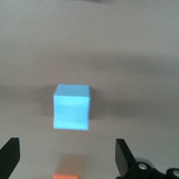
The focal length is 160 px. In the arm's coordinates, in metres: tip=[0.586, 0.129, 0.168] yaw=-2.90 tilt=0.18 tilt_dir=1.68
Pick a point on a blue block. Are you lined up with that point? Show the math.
Blue block: pixel (71, 107)
Going straight down, the gripper lands at: (74, 100)
Error right in the image ≈ -0.005 m
Error up in the image ≈ -0.011 m
Image right, in the arm's axes = (cos(yaw), sin(yaw)) = (cos(-2.90), sin(-2.90)) = (-0.971, -0.239)
Image up, in the arm's axes = (-sin(yaw), cos(yaw)) = (0.239, -0.971)
Move = error right * image right + error up * image up = -0.005 * (-0.971, -0.239) + (-0.011) * (0.239, -0.971) = (0.002, 0.012) m
New position = tip + move = (0.586, 0.129) + (0.002, 0.012) = (0.588, 0.141) m
Length of the move = sqrt(0.002^2 + 0.012^2) = 0.012 m
Lined up (within 0.02 m)? 0.012 < 0.02, so yes
